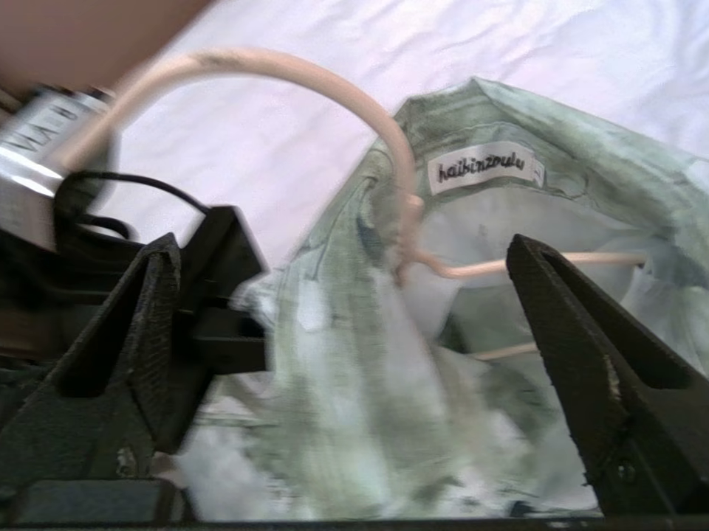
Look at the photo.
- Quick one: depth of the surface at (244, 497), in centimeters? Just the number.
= 46.3
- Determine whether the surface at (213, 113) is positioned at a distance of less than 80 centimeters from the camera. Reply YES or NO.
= YES
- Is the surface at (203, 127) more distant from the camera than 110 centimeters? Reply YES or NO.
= NO
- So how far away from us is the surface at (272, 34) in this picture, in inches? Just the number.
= 26.3
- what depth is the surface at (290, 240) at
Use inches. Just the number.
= 21.2
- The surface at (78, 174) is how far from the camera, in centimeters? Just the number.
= 16.1
